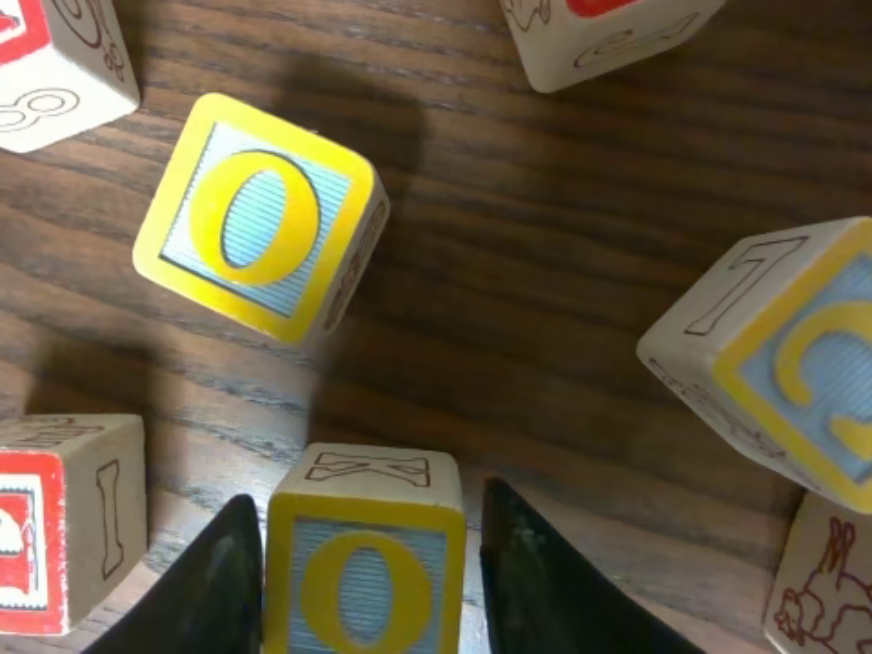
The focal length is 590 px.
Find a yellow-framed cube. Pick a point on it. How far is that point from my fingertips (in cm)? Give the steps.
Where the fingertips would meet: pixel (352, 540), depth ≈ 9.5 cm
Yellow-framed cube: pixel (269, 208), depth ≈ 8.6 cm
Forward = object depth − fingertip depth = 8.6 − 9.5 = -0.9 cm
Right of the fingertips ≈ -1.2 cm
Down from the fingertips ≈ -5.2 cm
Straight-line distance = √(forward² + right² + down²) = √((-0.9)² + (-1.2)² + (-5.2)²) = 5.4 cm
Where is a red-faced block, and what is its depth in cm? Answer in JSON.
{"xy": [22, 491], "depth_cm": 9.3}
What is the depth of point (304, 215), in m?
0.09
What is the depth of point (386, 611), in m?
0.09
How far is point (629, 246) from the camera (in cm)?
10.9
